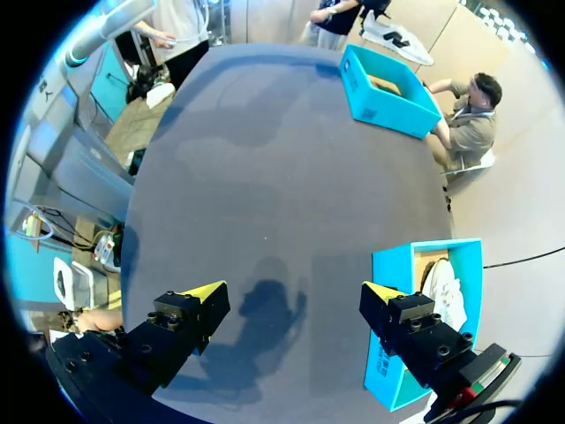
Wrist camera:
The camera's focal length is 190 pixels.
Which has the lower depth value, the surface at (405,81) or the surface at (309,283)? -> the surface at (309,283)
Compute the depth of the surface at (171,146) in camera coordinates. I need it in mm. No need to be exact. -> 422 mm
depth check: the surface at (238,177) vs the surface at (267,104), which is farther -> the surface at (267,104)
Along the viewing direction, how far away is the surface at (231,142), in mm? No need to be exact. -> 442 mm
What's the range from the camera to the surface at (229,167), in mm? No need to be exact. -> 422 mm
